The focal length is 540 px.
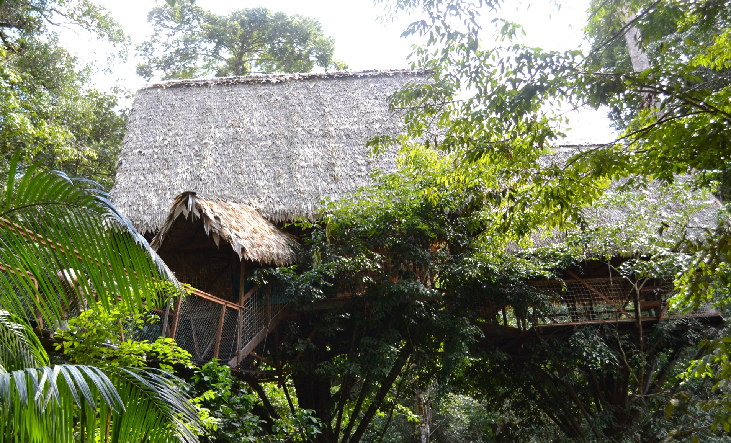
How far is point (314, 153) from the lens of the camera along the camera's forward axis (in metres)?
8.47

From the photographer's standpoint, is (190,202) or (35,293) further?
(190,202)

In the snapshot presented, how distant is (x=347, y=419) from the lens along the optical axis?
10.5 m

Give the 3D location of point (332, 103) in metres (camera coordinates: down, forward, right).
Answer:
(-2.13, 9.70, -0.59)

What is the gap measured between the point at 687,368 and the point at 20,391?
7273 millimetres

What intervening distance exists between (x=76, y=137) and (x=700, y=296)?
38.5 ft

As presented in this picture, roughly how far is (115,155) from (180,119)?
139 inches

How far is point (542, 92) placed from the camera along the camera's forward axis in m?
3.64

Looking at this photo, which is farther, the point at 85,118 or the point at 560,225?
the point at 85,118

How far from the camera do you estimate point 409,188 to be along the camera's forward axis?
21.6ft

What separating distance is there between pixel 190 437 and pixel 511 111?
2882 mm

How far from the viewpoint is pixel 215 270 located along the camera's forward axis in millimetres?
6959

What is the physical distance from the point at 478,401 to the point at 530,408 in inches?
61.8

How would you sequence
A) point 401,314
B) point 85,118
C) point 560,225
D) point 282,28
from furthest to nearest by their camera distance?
point 282,28
point 85,118
point 401,314
point 560,225

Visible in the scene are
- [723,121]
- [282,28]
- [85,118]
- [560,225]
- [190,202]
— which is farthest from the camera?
[282,28]

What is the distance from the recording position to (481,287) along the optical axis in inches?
255

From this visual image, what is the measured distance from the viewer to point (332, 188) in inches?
306

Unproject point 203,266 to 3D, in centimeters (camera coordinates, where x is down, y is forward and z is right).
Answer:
(59, 693, -210)

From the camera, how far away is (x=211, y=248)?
22.5 ft

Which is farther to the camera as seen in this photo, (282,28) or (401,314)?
(282,28)

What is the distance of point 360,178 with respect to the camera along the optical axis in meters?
7.98

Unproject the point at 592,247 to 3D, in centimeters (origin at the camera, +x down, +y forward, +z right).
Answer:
(32, 662, 280)

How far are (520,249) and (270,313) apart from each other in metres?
3.33
